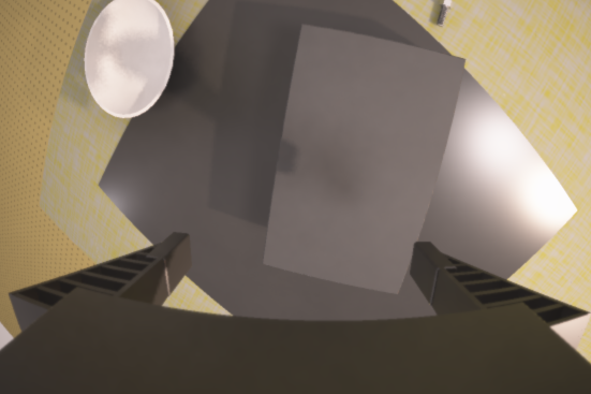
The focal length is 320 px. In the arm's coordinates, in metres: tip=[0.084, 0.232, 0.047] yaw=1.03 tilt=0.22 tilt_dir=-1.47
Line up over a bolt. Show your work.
Bolt: at (444, 10)
Where the gripper would land: (322, 201)
Gap right in the image ≈ 0.083 m
Gap up in the image ≈ 0.144 m
Image right, in the arm's axes = (cos(yaw), sin(yaw)) = (cos(1.03), sin(1.03)) = (0.515, 0.857)
Image up, in the arm's axes = (-sin(yaw), cos(yaw)) = (-0.857, 0.515)
Move = gap right × image right + gap up × image up = 0.083 × (0.515, 0.857) + 0.144 × (-0.857, 0.515) = (-0.081, 0.145) m
Target = tip + move = (0.084, 0.232) + (-0.081, 0.145) = (0.003, 0.377) m
Length of the move = √((-0.081)² + 0.145²) = 0.166 m
Lined up before the move (within 0.02 m)? 0.166 ≥ 0.02, so no
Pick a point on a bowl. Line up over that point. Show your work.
Bowl: at (129, 55)
Where the gripper would land: (322, 201)
Gap right in the image ≈ -0.205 m
Gap up in the image ≈ 0.104 m
Image right, in the arm's axes = (cos(yaw), sin(yaw)) = (cos(1.03), sin(1.03)) = (0.515, 0.857)
Image up, in the arm's axes = (-sin(yaw), cos(yaw)) = (-0.857, 0.515)
Move = gap right × image right + gap up × image up = -0.205 × (0.515, 0.857) + 0.104 × (-0.857, 0.515) = (-0.195, -0.122) m
Target = tip + move = (0.084, 0.232) + (-0.195, -0.122) = (-0.111, 0.110) m
Length of the move = √((-0.195)² + (-0.122)²) = 0.230 m
Lined up before the move (within 0.02 m)? 0.230 ≥ 0.02, so no
